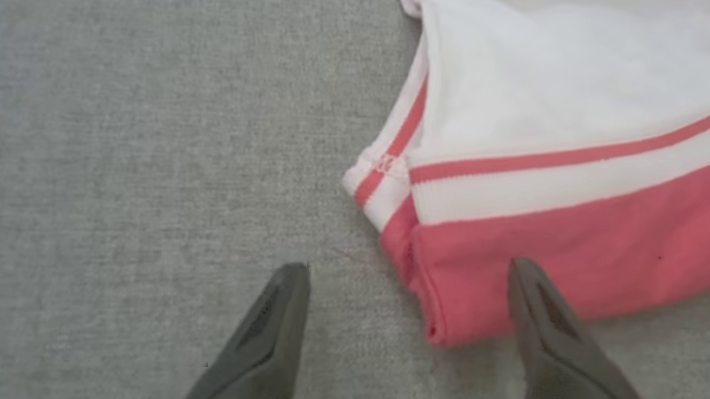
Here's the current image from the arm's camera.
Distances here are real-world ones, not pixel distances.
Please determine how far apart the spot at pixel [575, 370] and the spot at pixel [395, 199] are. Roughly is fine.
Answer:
2 inches.
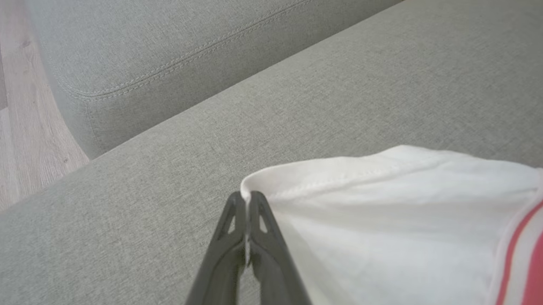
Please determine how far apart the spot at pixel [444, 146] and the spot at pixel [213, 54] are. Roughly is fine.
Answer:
10 inches.
